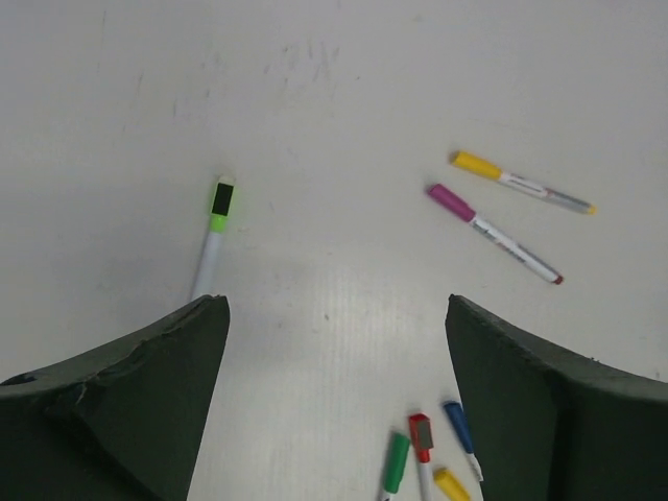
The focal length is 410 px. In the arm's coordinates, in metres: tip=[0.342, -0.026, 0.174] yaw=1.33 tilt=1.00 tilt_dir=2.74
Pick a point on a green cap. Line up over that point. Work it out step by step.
Green cap: at (400, 444)
Going straight down, the gripper lands at: (283, 300)
Offset right in the picture: about 0.089 m
Offset up in the picture: about -0.107 m
Picture right, in the arm's axes = (cos(yaw), sin(yaw)) = (cos(1.33), sin(1.33)) = (0.238, 0.971)
Picture up, in the arm's axes = (-sin(yaw), cos(yaw)) = (-0.971, 0.238)
Move = offset right * picture right + offset up * picture up = 0.089 * (0.238, 0.971) + (-0.107) * (-0.971, 0.238) = (0.125, 0.061) m
New position = tip + move = (0.342, -0.026) + (0.125, 0.061) = (0.467, 0.035) m
Length of the move = sqrt(0.125^2 + 0.061^2) = 0.139 m
Lined up to begin with (within 0.02 m)? 0.139 >= 0.02, so no
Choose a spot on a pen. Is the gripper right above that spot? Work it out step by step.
Pen: at (436, 192)
Going straight down, the gripper lands at: (283, 300)
Offset right in the picture: about 0.117 m
Offset up in the picture: about 0.085 m
Picture right, in the arm's axes = (cos(yaw), sin(yaw)) = (cos(1.33), sin(1.33)) = (0.238, 0.971)
Picture up, in the arm's axes = (-sin(yaw), cos(yaw)) = (-0.971, 0.238)
Move = offset right * picture right + offset up * picture up = 0.117 * (0.238, 0.971) + 0.085 * (-0.971, 0.238) = (-0.055, 0.134) m
New position = tip + move = (0.342, -0.026) + (-0.055, 0.134) = (0.287, 0.108) m
Length of the move = sqrt((-0.055)^2 + 0.134^2) = 0.145 m
Lined up (within 0.02 m)? 0.145 >= 0.02, so no
